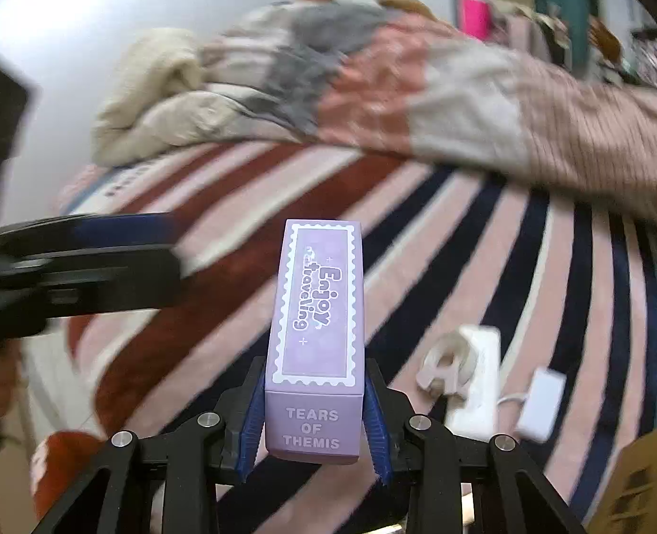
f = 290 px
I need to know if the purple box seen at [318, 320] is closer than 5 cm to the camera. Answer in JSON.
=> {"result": false}
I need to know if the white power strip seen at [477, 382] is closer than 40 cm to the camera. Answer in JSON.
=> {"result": true}
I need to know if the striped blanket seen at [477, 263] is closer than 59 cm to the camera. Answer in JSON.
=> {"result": true}
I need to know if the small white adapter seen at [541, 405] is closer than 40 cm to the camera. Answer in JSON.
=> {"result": true}
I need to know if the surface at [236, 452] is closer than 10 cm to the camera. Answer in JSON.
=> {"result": true}
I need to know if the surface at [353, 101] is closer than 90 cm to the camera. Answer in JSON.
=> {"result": true}
